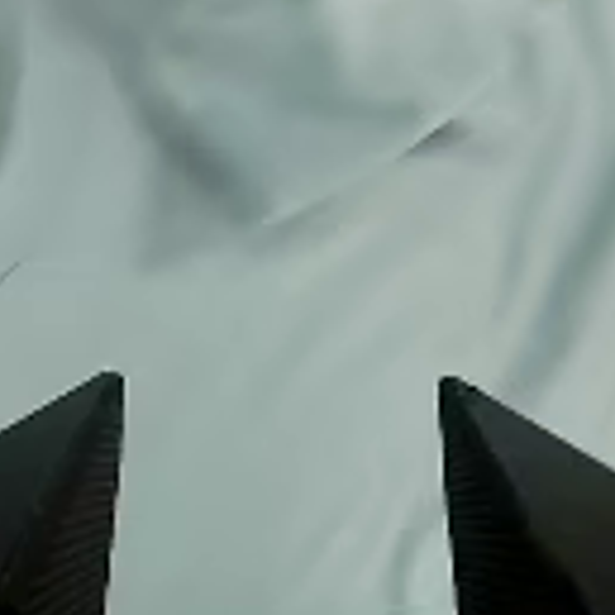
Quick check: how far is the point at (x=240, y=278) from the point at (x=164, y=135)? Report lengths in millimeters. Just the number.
60
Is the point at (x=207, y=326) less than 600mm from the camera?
Yes
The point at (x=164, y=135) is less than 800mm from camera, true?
Yes
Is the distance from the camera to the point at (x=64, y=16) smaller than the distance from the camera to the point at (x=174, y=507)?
Yes
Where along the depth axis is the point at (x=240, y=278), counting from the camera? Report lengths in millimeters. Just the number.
382
